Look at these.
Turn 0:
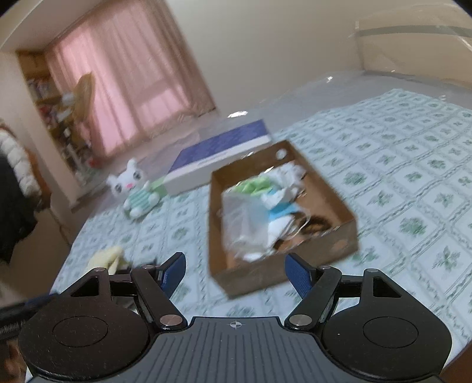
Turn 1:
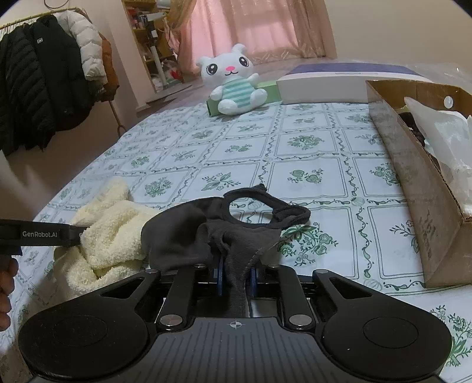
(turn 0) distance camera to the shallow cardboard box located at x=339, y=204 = 304 mm.
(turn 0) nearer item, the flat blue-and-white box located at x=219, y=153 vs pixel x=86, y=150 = The flat blue-and-white box located at x=219, y=153.
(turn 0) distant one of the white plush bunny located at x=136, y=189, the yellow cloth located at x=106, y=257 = The white plush bunny.
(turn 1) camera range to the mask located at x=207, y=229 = 141 mm.
